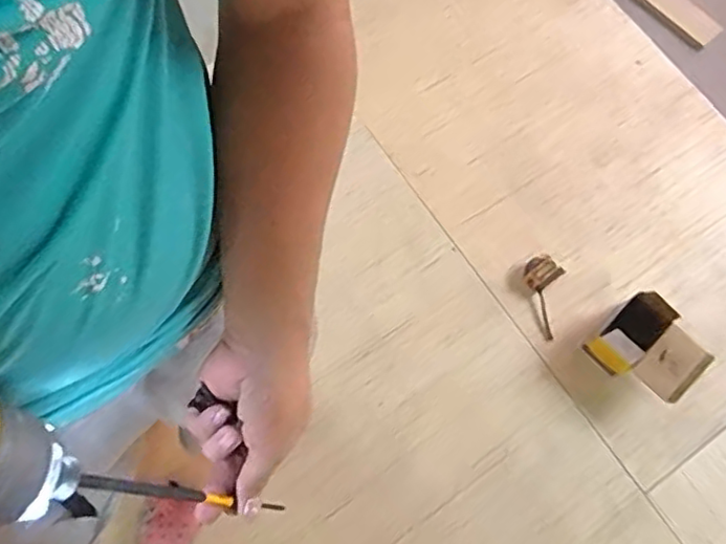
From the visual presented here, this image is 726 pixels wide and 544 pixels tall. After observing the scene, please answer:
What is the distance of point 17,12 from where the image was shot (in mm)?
181

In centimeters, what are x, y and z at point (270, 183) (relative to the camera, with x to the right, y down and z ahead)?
(-5.5, -5.3, 39.0)

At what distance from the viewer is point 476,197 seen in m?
1.289

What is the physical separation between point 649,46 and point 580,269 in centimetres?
52.1

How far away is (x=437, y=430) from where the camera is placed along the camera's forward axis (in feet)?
3.969

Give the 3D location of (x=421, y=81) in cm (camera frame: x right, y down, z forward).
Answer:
(12.5, -40.6, 136.1)

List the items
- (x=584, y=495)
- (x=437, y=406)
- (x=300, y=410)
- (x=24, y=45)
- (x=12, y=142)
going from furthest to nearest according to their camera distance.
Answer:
(x=437, y=406), (x=584, y=495), (x=300, y=410), (x=12, y=142), (x=24, y=45)

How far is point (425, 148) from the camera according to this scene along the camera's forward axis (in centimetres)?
132.3

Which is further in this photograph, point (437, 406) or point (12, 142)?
point (437, 406)

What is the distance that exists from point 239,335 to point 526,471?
86.5 centimetres

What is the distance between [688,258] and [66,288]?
1.182 metres

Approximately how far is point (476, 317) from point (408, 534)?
408 mm

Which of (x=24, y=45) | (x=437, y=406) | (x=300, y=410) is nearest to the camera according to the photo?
(x=24, y=45)

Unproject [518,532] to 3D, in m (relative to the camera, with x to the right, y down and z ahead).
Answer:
(0.263, 0.442, 1.100)

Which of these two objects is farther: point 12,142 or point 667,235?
point 667,235

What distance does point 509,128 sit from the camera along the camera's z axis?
132.5 centimetres

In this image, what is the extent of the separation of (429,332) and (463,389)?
127mm

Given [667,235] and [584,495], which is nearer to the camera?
[584,495]

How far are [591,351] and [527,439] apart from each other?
19.8cm

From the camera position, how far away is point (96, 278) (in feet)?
1.040

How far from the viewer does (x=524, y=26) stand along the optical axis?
1378 millimetres

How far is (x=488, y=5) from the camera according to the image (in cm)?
140.5

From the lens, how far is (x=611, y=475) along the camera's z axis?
1108 millimetres
